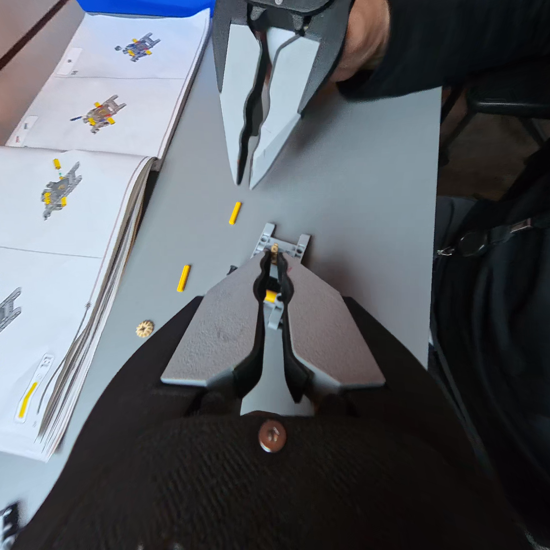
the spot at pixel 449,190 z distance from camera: 101.2 cm
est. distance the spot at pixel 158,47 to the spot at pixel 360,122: 29.6 cm
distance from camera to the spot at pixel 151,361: 7.0 cm
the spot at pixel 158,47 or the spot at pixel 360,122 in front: the spot at pixel 360,122
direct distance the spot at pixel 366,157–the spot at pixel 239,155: 13.3 cm
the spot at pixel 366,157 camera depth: 23.4 cm
